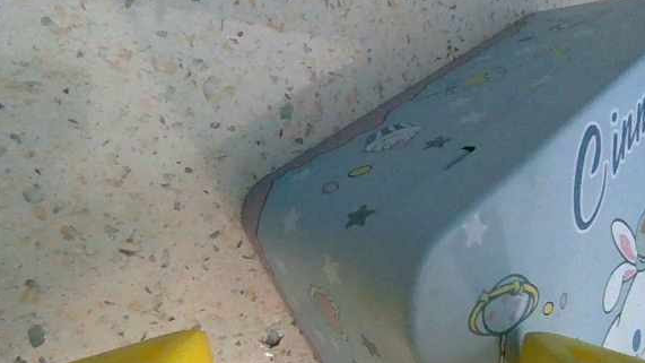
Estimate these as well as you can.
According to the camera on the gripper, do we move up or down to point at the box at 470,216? It's up.
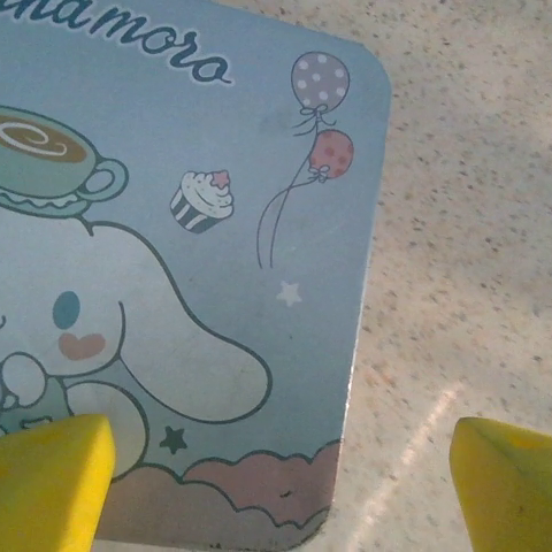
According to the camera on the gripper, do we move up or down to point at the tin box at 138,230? It's up.
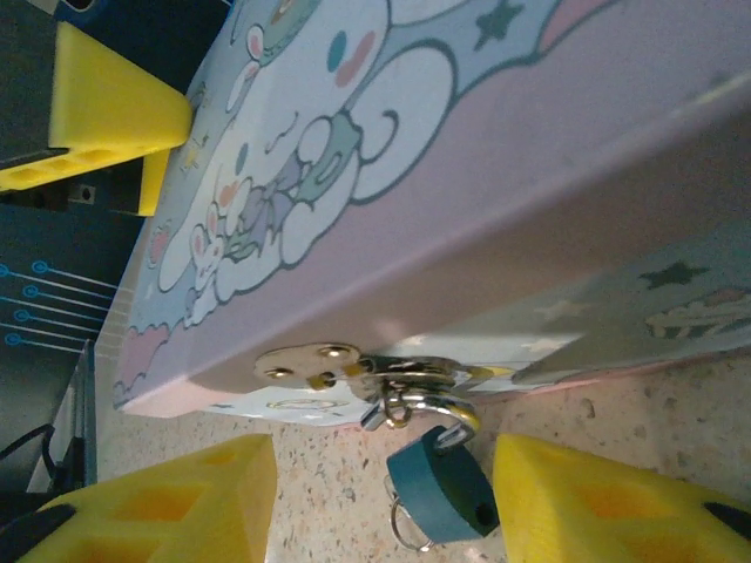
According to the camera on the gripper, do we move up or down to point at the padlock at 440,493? It's down.
